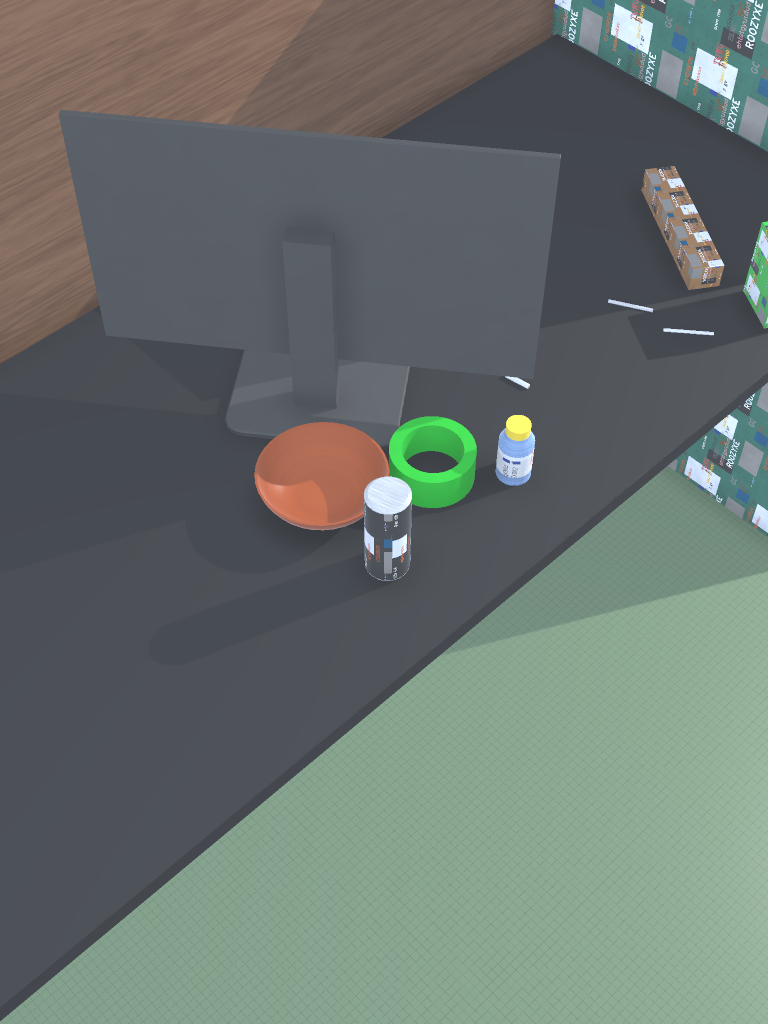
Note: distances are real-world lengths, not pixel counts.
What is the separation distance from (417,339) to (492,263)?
156 millimetres

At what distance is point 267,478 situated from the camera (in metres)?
1.694

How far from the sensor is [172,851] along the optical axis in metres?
1.424

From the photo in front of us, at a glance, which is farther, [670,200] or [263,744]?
[670,200]

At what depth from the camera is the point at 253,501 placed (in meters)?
1.704

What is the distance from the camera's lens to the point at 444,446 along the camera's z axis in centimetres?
174.2

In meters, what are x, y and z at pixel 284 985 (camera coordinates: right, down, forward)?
(-0.150, 0.713, 2.113)

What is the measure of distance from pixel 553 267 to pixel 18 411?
0.755m

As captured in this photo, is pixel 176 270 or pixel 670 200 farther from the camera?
pixel 670 200

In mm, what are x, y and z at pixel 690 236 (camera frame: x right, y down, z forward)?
(425, -382, 1944)

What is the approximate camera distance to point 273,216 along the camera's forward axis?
1.584 meters

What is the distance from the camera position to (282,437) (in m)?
1.710

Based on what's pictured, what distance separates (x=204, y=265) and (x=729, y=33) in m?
0.915

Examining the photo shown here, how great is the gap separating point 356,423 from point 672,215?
1.877 feet

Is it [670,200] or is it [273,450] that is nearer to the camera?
[273,450]

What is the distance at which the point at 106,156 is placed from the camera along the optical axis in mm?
1549

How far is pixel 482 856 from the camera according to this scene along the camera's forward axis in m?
2.241
